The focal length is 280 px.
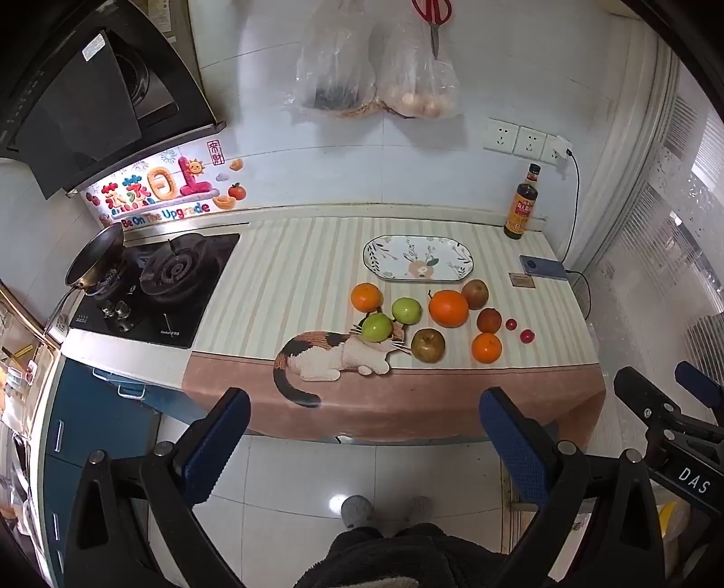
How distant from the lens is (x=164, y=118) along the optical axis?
16.33 inches

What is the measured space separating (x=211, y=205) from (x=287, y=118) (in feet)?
1.30

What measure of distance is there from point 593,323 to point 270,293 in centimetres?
91.7

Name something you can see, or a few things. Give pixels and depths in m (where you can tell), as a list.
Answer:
- small card (521, 281): 0.641 m
- oval flowered plate (385, 265): 0.666 m
- sauce bottle (521, 206): 0.646 m
- tilted pan (95, 256)
- charging phone (543, 268): 0.659 m
- gas hob (159, 290): 0.611 m

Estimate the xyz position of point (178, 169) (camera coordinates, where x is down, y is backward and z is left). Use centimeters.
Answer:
(-42.6, -63.6, 57.1)

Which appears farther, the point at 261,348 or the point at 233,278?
the point at 233,278

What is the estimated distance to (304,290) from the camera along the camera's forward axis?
2.082ft

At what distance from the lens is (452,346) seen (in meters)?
0.54

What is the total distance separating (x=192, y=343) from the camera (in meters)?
0.55

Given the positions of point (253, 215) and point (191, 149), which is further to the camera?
point (253, 215)

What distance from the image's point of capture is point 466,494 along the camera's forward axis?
3.128ft

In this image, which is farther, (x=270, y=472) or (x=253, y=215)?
(x=270, y=472)

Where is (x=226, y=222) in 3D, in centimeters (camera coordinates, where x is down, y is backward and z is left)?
(-28.1, -80.4, 45.4)

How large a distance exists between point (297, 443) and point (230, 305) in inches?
31.58

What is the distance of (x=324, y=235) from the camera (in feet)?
2.46

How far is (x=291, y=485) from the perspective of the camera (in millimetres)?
1006

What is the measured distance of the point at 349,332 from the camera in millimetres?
566

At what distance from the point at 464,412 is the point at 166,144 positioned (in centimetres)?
91.5
